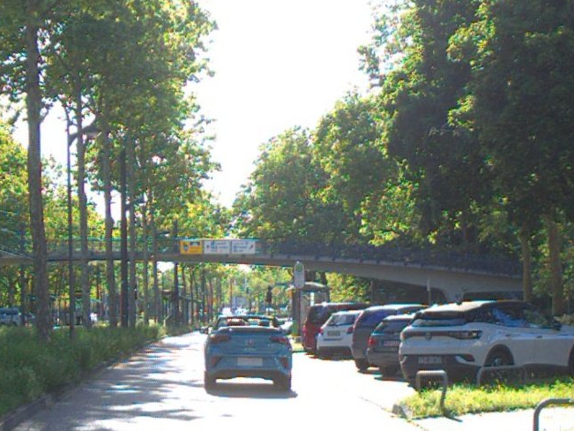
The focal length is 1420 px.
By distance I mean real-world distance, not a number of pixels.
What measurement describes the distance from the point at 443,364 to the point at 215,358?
4689mm

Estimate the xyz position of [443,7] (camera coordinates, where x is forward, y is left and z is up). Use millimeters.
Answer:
(42691, -4598, 5800)

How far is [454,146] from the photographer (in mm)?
41024

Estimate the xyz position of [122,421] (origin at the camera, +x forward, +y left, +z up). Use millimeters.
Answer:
(19524, 2279, -2717)

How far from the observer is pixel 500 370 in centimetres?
2585

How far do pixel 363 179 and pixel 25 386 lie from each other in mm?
43890

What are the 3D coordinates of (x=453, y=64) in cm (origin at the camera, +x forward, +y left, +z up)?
(4133, -475, 408)

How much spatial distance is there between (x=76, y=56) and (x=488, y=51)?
47.9ft

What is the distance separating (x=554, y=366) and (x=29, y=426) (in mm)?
12062

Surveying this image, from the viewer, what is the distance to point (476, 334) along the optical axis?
25.5 metres

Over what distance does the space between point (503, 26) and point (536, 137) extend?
9.00 feet

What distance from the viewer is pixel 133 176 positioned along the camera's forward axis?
71.0 metres

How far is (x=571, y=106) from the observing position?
31.8 meters

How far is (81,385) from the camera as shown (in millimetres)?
28878

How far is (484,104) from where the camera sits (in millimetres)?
34059

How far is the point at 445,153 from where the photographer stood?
47056 millimetres

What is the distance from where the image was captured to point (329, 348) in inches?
1901
